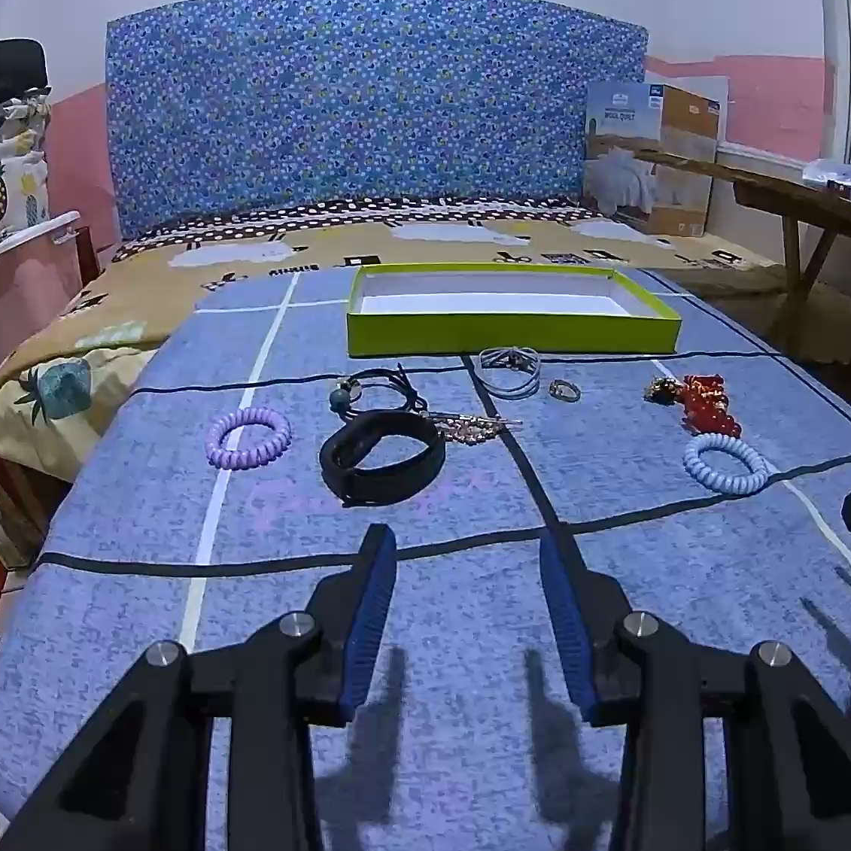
Prompt: Would turning the camera to the left make the purple coil at (269, 450) drift toward the edge of the frame?
Response: No

Prompt: To put the purple coil at (269, 450) at the image centre by sliding the object itself, should it move left or right?
Response: Right

